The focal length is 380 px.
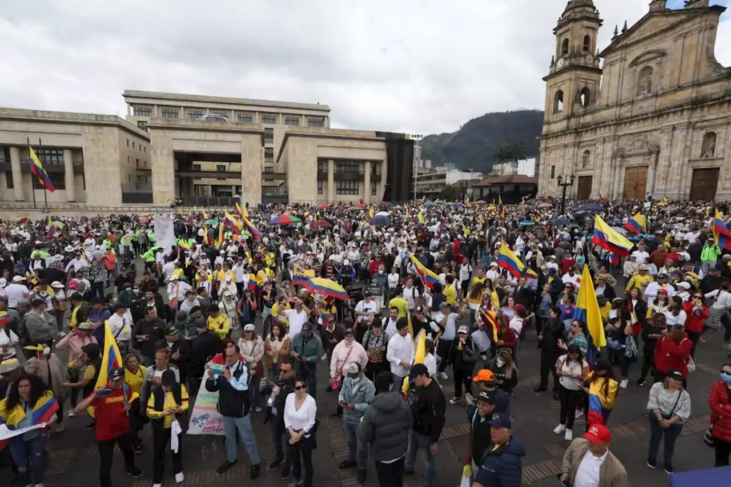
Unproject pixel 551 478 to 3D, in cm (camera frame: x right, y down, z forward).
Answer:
(228, 287, 466)

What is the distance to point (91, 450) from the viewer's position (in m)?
5.28

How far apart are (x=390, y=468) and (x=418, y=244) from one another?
12.9 meters

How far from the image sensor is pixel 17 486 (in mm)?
4555

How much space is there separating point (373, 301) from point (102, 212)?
43770mm

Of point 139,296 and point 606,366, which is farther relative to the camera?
point 139,296

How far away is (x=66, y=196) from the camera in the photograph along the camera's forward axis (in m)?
48.6

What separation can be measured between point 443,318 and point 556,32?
61699 millimetres

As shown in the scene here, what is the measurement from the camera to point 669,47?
39.5 metres

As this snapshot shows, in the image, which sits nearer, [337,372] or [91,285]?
[337,372]

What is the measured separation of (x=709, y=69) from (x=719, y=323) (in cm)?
4089

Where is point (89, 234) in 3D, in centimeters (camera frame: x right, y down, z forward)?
(-1265, -42, 1742)

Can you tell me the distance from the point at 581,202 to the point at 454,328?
39995 millimetres

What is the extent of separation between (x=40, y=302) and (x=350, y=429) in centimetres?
597

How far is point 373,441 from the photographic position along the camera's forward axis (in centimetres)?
388

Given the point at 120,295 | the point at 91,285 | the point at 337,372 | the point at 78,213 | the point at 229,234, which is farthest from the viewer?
the point at 78,213

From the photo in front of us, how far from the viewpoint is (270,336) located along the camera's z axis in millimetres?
6199

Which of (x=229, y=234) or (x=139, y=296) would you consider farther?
(x=229, y=234)

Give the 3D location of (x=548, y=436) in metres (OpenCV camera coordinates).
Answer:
(2.64, 2.78, 5.48)

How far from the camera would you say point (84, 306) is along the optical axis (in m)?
6.93

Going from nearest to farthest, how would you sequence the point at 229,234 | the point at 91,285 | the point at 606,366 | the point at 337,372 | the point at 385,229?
the point at 606,366 < the point at 337,372 < the point at 91,285 < the point at 229,234 < the point at 385,229

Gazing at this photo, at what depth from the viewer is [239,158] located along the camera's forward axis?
2260 inches

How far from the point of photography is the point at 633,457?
16.5 feet
